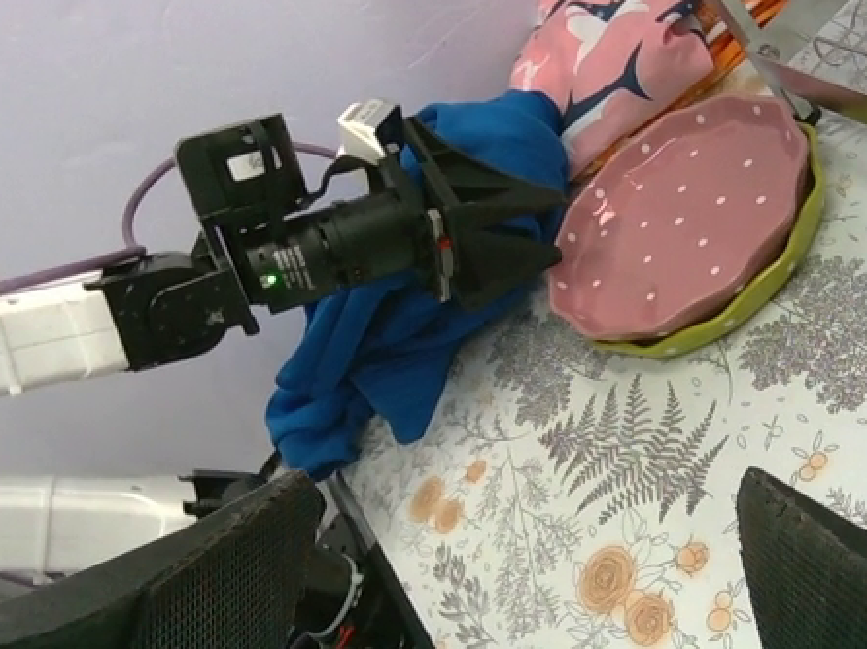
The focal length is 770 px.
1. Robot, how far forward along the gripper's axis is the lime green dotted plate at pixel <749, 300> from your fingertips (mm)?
241 mm more.
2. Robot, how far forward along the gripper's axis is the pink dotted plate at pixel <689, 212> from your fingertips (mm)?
331 mm more.
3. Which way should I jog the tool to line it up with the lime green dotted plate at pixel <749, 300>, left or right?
The answer is right.
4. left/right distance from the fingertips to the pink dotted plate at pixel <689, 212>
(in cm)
Estimate: 10.4 cm to the right.
